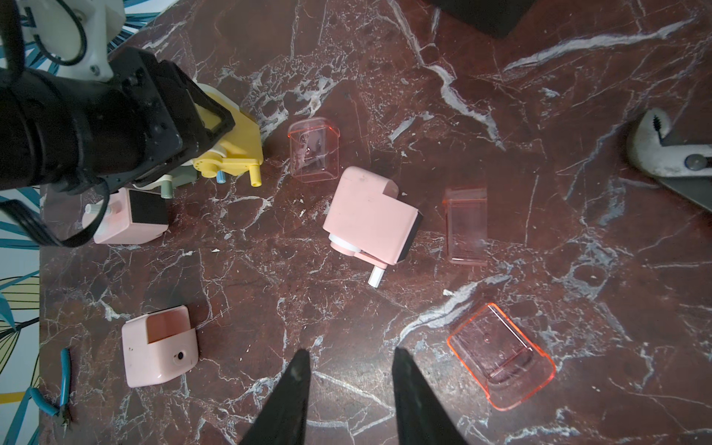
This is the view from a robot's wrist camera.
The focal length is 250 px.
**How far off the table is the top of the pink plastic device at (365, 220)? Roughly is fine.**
2 inches

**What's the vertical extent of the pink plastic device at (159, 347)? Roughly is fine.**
2 inches

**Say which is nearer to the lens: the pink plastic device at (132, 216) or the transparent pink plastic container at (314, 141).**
the transparent pink plastic container

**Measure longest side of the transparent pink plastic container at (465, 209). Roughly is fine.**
2 inches

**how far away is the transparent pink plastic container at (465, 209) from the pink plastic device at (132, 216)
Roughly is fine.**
16 inches

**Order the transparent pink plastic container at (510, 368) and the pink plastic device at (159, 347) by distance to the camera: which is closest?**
the transparent pink plastic container

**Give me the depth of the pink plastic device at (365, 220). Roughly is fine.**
9 inches

